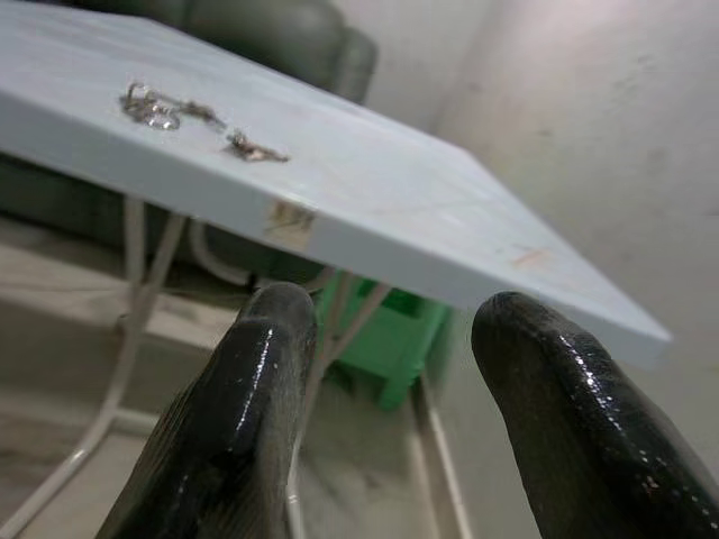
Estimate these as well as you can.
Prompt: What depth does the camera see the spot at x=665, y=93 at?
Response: ~32.3 in

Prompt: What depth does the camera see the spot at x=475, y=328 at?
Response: ~4.1 in

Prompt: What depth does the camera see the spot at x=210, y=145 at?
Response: ~13.6 in

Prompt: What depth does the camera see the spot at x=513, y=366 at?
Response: ~3.3 in

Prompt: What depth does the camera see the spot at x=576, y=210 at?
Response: ~36.6 in

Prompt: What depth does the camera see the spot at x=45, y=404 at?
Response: ~35.3 in

